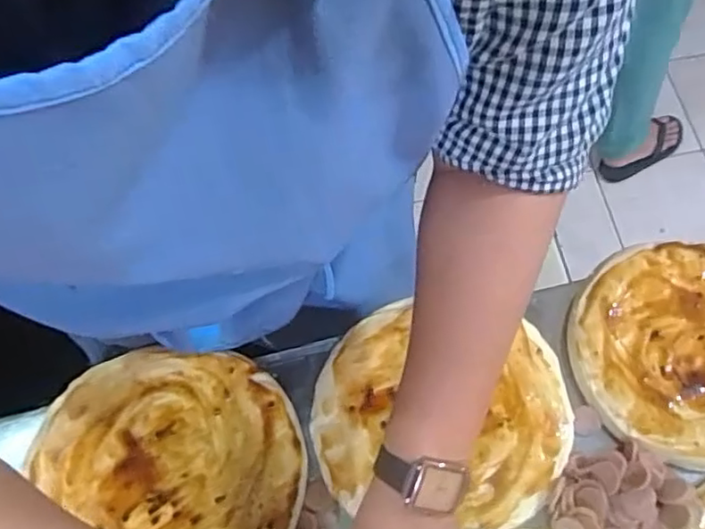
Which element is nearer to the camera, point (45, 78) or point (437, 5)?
point (45, 78)

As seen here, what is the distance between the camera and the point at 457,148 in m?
0.315

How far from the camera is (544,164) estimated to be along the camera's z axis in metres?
0.304

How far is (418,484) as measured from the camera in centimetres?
33.0

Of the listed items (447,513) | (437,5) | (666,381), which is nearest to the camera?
(437,5)

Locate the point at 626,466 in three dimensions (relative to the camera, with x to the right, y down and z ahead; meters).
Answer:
(0.207, 0.153, 0.413)

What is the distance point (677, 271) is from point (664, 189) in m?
1.175

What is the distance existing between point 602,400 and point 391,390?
0.170 m

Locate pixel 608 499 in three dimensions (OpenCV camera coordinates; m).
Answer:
(0.193, 0.177, 0.410)

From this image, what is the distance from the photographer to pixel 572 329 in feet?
1.554

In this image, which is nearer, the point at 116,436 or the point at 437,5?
the point at 437,5

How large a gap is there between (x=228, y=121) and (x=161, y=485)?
0.330 m

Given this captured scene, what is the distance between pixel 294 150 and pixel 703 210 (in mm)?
1516

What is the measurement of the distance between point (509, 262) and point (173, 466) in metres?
0.302

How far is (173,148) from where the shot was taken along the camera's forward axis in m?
0.230

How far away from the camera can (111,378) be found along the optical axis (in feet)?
1.606

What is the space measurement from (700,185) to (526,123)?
1.465m

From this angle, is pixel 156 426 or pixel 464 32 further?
pixel 156 426

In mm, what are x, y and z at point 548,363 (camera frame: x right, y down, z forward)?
(160, 81, 461)

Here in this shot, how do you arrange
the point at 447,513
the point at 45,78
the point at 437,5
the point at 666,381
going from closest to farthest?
the point at 45,78 → the point at 437,5 → the point at 447,513 → the point at 666,381

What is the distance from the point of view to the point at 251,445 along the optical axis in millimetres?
460

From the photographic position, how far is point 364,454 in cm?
44.8

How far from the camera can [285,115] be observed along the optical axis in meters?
0.229
